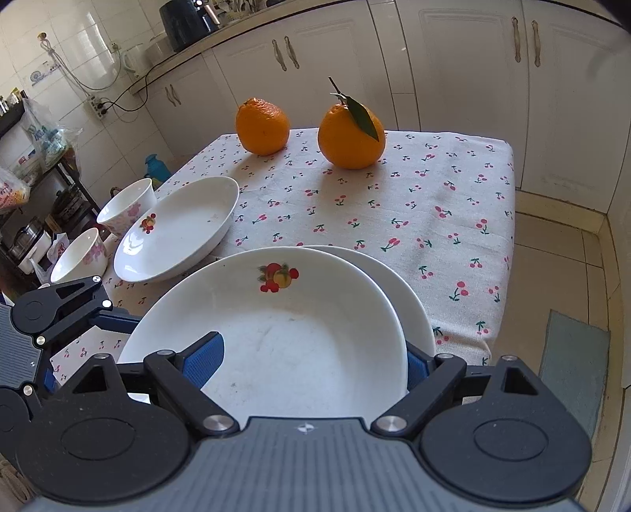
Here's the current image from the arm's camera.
depth check: the surface at (97, 166) beyond the surface at (181, 76)? (yes/no)
yes
How far away from the viewer does the surface at (282, 265) sit?
17.7 cm
Is the camera more than 21 cm away from the surface at (364, 327)? (yes/no)
no
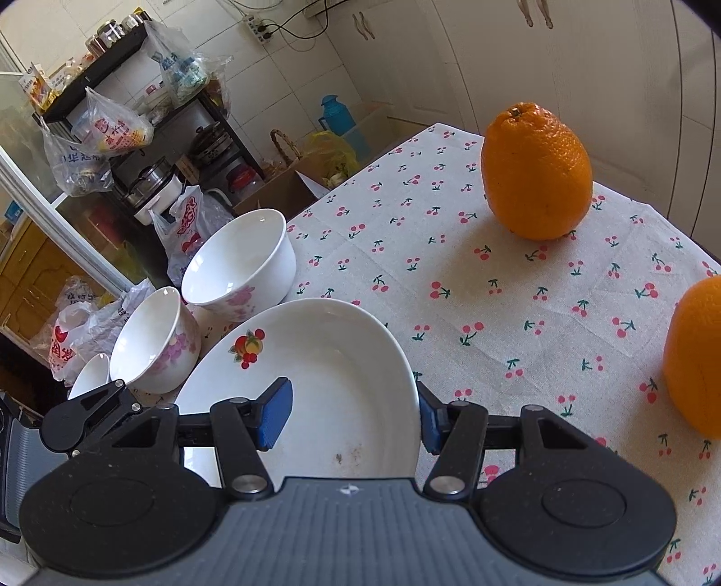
depth check: the surface at (624, 299) beyond the surface at (450, 290)? (yes/no)
no
How far away from the viewer does the surface at (549, 397) sit?
15.3 cm
Is the camera more than 12 cm away from the surface at (300, 410)? (yes/no)
yes
